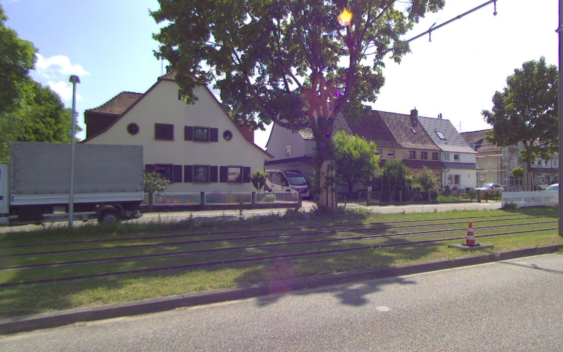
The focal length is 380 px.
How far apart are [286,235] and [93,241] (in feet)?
16.4

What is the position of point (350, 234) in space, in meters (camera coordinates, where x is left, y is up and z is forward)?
(-1.97, -1.59, 10.68)

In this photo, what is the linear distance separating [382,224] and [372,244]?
177 inches

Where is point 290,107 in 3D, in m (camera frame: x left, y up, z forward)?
(-0.44, 3.06, 17.73)

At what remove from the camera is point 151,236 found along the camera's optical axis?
36.4 ft

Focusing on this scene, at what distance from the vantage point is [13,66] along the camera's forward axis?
1267cm

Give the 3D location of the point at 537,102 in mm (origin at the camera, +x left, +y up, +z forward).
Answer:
(-16273, 4523, 22963)

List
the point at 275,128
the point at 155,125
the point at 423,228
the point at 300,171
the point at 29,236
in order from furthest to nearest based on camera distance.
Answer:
the point at 275,128
the point at 300,171
the point at 155,125
the point at 423,228
the point at 29,236

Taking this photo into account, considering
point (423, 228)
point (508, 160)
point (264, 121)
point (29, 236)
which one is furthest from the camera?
point (508, 160)

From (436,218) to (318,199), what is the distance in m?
5.35

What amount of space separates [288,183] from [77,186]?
73.4 feet

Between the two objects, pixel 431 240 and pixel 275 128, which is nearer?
pixel 431 240

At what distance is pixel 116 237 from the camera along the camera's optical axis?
1083 centimetres

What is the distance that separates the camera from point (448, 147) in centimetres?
4620

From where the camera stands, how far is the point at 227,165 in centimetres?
3008

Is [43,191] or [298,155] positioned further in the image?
[298,155]

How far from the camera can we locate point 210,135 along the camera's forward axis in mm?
29319

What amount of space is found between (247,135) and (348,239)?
23275 millimetres

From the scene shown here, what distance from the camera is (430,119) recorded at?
166 ft

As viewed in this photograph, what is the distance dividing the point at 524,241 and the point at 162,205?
59.9 ft

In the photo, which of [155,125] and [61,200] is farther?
[155,125]

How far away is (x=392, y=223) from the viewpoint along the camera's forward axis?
45.6ft

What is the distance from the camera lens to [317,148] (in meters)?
18.0
